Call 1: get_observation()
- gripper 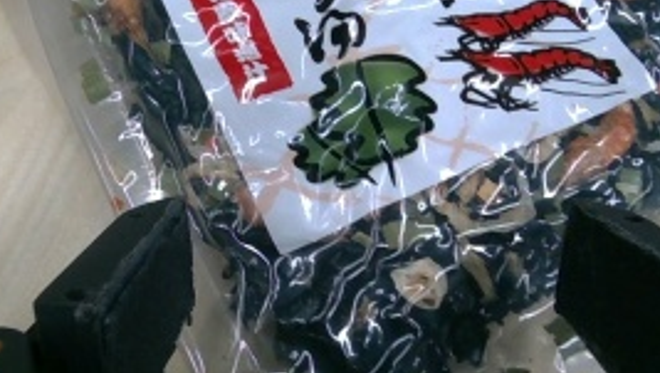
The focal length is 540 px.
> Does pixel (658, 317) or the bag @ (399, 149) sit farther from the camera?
The bag @ (399, 149).
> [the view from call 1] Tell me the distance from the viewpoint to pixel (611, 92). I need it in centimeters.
12.8 centimeters.
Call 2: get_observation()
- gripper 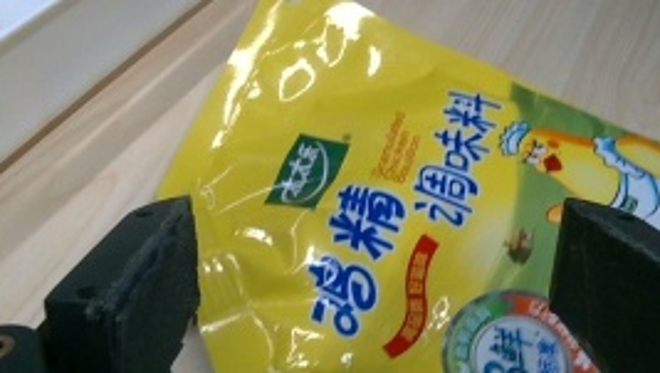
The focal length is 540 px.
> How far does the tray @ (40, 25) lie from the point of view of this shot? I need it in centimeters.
16.8 centimeters.
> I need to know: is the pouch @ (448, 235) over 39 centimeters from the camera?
No.
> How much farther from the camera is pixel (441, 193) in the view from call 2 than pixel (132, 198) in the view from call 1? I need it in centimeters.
5.6 centimeters.
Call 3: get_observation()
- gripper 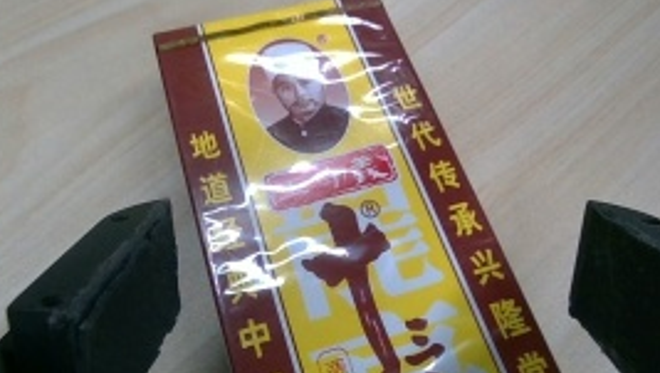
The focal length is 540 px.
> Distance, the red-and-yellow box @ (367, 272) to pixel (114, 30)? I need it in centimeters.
11.2 centimeters.
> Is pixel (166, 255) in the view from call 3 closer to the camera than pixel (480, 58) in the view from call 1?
Yes.
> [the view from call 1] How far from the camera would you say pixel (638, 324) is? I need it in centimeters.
7.6 centimeters.
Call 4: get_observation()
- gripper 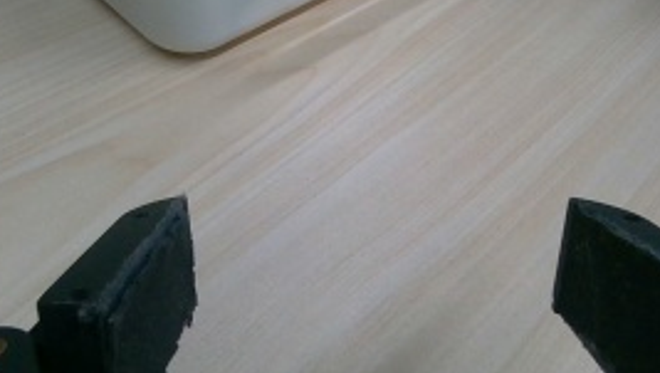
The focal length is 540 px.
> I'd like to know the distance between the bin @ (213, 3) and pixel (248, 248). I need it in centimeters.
9.5 centimeters.
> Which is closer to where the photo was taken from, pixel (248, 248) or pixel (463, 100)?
Pixel (248, 248).
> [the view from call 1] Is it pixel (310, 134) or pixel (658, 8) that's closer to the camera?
Pixel (310, 134).
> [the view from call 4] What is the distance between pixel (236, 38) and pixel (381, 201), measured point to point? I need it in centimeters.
9.8 centimeters.
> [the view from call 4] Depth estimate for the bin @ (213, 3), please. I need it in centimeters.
20.5 centimeters.
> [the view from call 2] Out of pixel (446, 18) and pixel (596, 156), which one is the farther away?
Pixel (446, 18).
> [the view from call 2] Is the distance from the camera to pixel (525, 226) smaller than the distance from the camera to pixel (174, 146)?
Yes.
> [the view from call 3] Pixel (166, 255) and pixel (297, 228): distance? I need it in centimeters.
2.9 centimeters.
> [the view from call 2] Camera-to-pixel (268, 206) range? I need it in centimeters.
17.6 centimeters.
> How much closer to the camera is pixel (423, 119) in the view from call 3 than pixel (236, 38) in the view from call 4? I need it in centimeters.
10.6 centimeters.
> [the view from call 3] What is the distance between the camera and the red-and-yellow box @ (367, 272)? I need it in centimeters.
10.7 centimeters.
